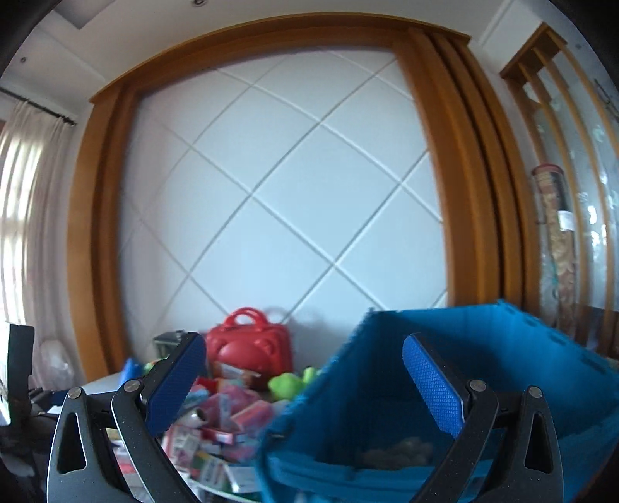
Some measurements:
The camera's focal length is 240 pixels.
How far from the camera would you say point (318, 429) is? 8.9 inches
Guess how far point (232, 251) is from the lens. 35.3 inches
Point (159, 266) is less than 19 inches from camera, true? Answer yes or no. No
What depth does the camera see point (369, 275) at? 33.6 inches
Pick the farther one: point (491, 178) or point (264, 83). Point (264, 83)
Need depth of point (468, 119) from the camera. 25.9 inches
